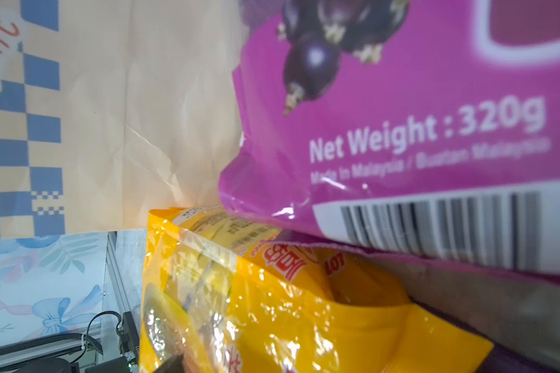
Working left-to-right across the frame, which of the yellow-orange packet located at 303,331 and the purple grape packet located at 447,125 gets handled last, the yellow-orange packet located at 303,331 or the purple grape packet located at 447,125?
A) the purple grape packet
B) the yellow-orange packet
A) the purple grape packet
If the purple grape packet located at 447,125 were nudged slightly to the left from the camera's view, would the purple grape packet located at 447,125 and the yellow-orange packet located at 303,331 end up further apart or closer together?
A) further apart
B) closer together
B) closer together
Discarding the one that sits higher in the picture, which of the purple grape packet located at 447,125 or the yellow-orange packet located at 303,331 is kept?
A) the purple grape packet
B) the yellow-orange packet
B) the yellow-orange packet
In 'the yellow-orange packet located at 303,331 is ___ the camera than the purple grape packet located at 447,125', which phrase, closer to or farther from, would make the sentence right?
A) closer to
B) farther from
B) farther from
